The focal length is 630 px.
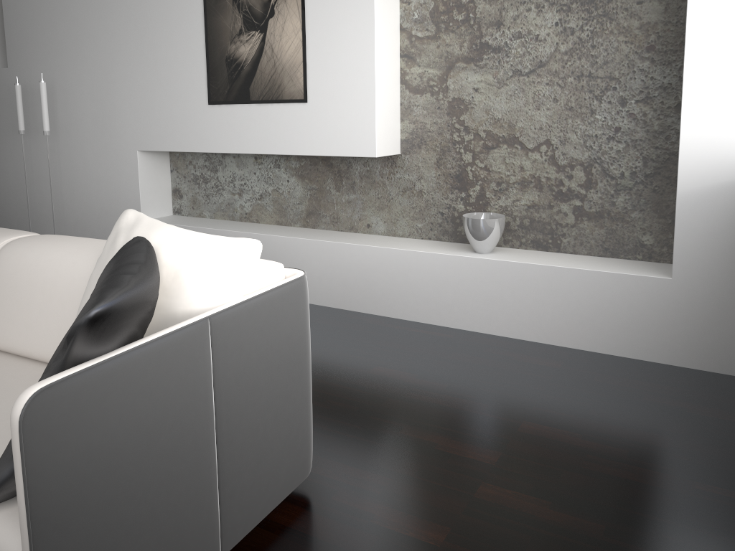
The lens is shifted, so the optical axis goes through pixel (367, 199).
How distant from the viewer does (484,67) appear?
10.8 ft

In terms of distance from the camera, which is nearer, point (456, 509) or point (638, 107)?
point (456, 509)

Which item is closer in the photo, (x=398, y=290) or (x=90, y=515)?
(x=90, y=515)

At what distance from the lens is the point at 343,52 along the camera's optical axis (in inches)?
133

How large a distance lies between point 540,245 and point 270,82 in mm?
1756

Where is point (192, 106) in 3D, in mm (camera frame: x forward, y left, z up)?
(3977, 1100, 586)

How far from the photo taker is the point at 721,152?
2.56 m

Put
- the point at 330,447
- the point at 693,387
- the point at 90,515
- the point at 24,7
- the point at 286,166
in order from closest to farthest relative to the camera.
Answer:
1. the point at 90,515
2. the point at 330,447
3. the point at 693,387
4. the point at 286,166
5. the point at 24,7

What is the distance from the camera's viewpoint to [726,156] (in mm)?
2554

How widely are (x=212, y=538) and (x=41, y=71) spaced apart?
13.7 ft

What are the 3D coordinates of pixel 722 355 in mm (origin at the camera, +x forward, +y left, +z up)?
(2654, -1490, -654)

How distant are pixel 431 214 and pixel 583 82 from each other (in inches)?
41.9

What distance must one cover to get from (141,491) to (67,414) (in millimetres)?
273

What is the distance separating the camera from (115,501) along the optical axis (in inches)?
47.7

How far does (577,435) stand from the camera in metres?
2.17

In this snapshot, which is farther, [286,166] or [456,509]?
[286,166]

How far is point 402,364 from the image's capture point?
9.21 ft

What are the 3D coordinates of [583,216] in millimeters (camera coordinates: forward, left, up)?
(3138, -1075, -83)

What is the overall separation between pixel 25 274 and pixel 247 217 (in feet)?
7.41

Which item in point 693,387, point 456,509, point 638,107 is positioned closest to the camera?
point 456,509

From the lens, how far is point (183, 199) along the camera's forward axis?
4.52 metres

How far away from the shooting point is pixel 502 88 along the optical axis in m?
3.26

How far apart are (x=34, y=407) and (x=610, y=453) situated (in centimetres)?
175
